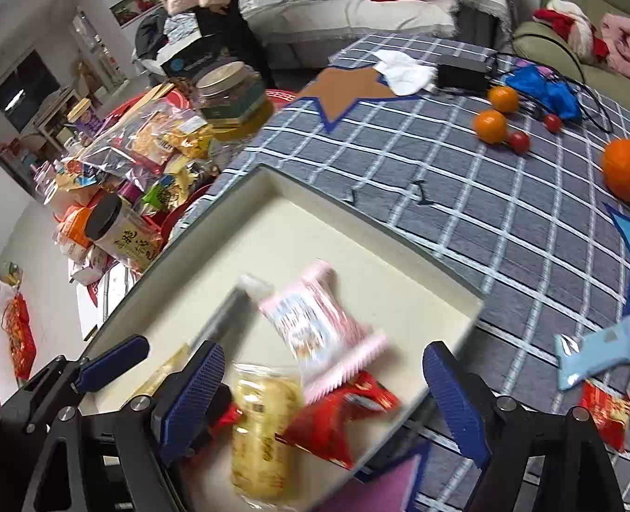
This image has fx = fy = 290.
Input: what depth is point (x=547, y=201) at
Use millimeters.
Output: 185
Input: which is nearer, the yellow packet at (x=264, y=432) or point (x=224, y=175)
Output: yellow packet at (x=264, y=432)
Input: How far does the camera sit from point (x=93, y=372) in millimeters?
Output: 119
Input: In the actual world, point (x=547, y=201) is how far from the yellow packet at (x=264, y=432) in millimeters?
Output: 277
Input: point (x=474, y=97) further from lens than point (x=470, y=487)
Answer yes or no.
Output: yes
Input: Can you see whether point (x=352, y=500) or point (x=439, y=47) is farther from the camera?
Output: point (x=439, y=47)
